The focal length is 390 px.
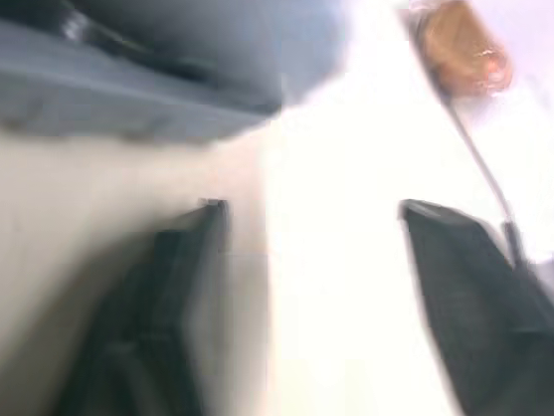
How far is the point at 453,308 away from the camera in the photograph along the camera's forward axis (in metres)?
0.074

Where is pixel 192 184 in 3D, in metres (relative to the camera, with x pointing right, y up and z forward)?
(-0.021, 0.006, 0.098)

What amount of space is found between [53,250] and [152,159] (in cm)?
2.9

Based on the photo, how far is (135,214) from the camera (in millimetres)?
84

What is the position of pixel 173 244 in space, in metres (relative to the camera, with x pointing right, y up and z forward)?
(-0.020, -0.007, 0.075)

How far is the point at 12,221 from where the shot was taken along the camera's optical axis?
0.216ft

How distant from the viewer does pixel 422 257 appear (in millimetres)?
93

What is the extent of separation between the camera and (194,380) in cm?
6.0

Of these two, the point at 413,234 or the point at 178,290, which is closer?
the point at 178,290

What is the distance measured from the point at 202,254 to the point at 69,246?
2.4cm

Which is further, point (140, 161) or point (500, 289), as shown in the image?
point (140, 161)

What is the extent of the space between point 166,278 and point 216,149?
47 mm

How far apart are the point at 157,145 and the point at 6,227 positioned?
0.034m

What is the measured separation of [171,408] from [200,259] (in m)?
0.025

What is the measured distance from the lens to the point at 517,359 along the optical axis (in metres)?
0.061

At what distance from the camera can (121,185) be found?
0.082 metres

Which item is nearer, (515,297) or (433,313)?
(515,297)

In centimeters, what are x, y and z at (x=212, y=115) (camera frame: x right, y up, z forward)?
(-1.4, 2.0, 8.6)

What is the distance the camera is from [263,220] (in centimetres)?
12.2

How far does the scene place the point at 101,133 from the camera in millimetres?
76

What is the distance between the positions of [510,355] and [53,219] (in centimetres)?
8.1
